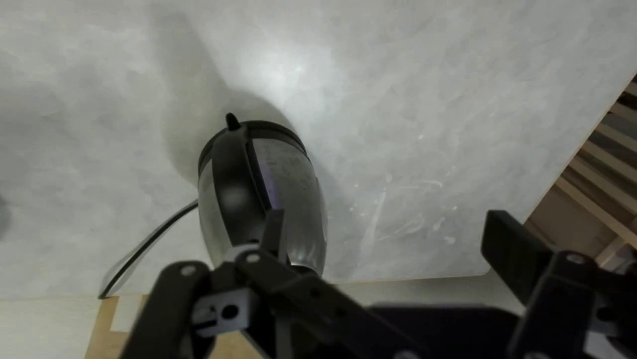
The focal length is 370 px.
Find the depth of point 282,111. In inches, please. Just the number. 19.5
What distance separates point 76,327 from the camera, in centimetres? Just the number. 65.1
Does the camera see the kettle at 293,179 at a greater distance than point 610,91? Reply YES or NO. NO
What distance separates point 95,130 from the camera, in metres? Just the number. 0.452
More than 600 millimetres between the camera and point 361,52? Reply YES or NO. NO
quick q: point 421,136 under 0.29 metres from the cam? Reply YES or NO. NO
